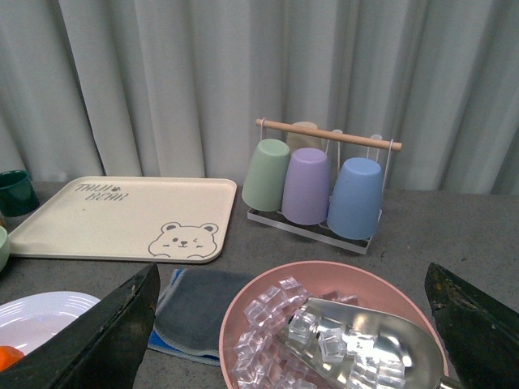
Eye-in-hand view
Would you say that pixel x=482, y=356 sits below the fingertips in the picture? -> Yes.
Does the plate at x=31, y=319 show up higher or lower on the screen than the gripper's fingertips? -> The plate at x=31, y=319 is lower in the picture.
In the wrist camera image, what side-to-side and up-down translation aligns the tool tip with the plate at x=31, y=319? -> Shift 0.30 metres left and 0.27 metres down.
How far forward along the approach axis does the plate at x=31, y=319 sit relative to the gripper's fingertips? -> Roughly 0.20 metres ahead of the tips.
